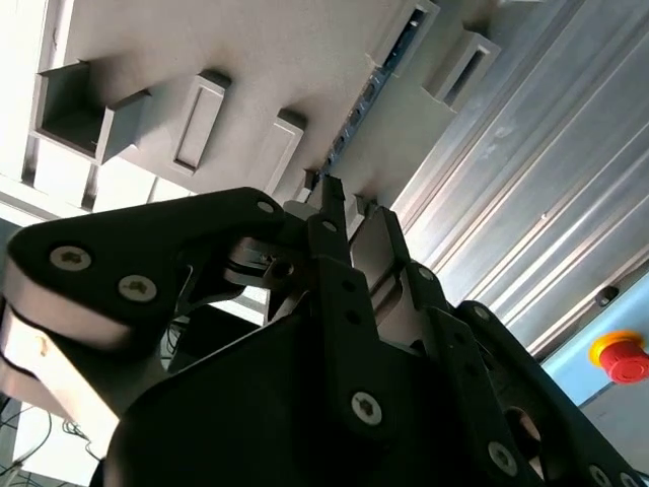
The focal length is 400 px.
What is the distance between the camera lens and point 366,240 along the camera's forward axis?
15.5 centimetres

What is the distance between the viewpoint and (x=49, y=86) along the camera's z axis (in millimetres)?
196

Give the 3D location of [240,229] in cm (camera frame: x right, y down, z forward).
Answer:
(-2.1, -0.3, 10.2)

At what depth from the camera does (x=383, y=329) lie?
123 millimetres

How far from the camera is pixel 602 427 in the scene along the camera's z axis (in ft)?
1.10

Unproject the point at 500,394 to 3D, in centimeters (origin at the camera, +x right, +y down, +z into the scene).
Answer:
(4.7, 4.1, 10.6)

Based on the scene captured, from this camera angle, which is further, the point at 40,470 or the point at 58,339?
the point at 40,470

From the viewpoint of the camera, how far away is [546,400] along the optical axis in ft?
0.32

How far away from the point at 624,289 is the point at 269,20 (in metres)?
0.28

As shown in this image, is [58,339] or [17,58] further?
[17,58]

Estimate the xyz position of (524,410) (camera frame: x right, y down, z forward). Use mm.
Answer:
(50, 42, 99)

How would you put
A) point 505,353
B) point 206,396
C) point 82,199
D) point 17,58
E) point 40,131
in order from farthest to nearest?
point 82,199 > point 17,58 > point 40,131 > point 505,353 > point 206,396

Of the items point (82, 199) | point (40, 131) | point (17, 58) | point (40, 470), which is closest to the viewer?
point (40, 131)

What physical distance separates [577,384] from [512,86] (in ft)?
0.75

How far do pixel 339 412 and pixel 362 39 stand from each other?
0.655ft

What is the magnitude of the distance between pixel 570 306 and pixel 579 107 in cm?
15.6

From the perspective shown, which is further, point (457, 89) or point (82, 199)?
point (82, 199)

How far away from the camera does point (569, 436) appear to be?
0.286 ft

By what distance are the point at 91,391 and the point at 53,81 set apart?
0.633 ft

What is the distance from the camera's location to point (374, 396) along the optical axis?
0.228 ft

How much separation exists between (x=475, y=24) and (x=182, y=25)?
0.15 meters

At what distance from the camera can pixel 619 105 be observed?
22.9 centimetres

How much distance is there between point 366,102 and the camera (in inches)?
8.54
